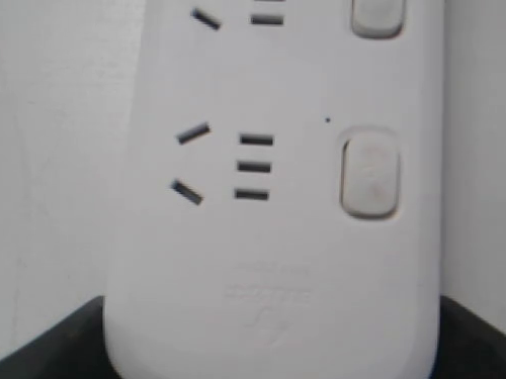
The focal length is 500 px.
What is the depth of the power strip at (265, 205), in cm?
10.6
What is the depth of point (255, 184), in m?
0.105
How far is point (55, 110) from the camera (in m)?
0.148
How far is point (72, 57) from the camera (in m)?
0.151
